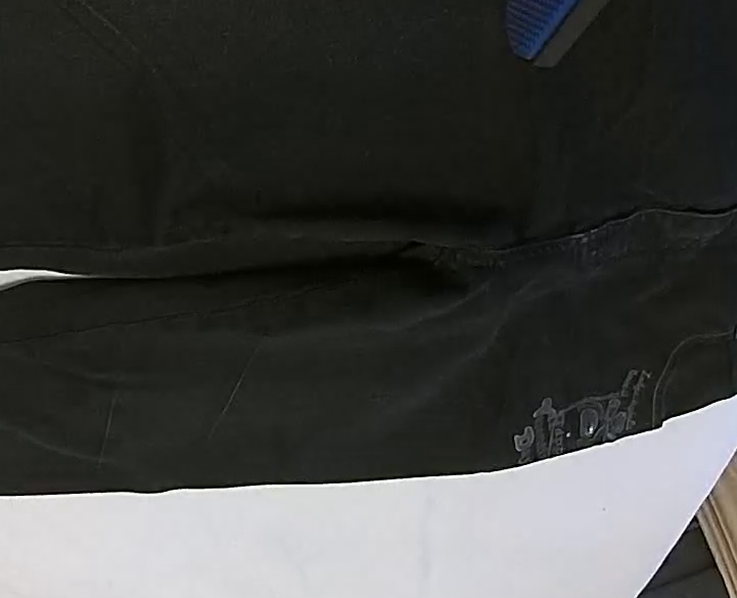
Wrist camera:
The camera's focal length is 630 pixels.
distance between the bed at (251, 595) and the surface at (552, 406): 396 millimetres.
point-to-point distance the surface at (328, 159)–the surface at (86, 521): 375 millimetres.
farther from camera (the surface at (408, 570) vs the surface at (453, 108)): The surface at (408, 570).
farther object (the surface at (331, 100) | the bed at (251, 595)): The bed at (251, 595).
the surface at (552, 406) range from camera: 363 millimetres.
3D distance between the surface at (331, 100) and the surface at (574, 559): 596 millimetres.
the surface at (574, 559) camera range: 633 millimetres.
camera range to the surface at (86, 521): 451 millimetres.
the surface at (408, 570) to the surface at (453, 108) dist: 473 millimetres.
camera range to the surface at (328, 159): 255 millimetres.
